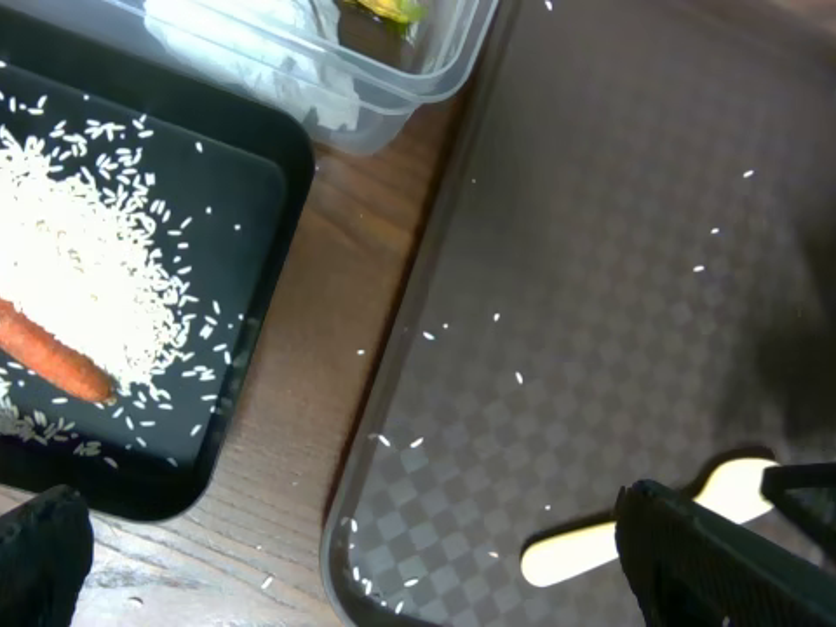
State the distance between the gripper fingertips and the black tray at x=258, y=192. No need to be exact.
=> That's about 9 inches.
